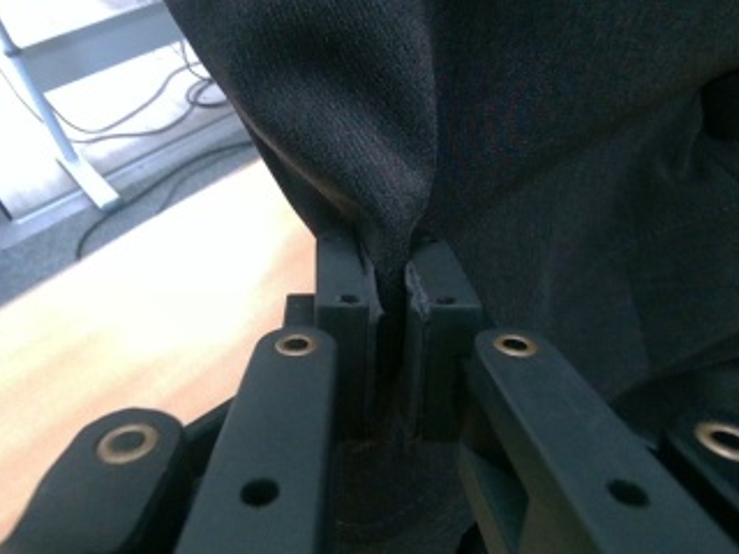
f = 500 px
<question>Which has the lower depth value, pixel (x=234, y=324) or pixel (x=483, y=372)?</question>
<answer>pixel (x=483, y=372)</answer>
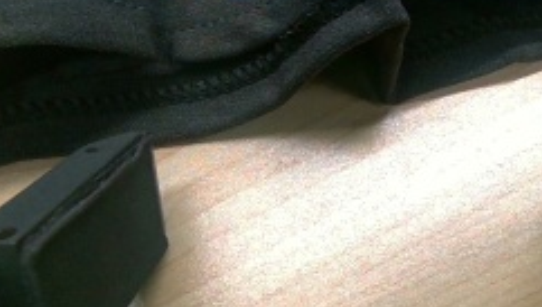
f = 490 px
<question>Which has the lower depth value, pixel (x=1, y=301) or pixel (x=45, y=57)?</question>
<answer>pixel (x=1, y=301)</answer>
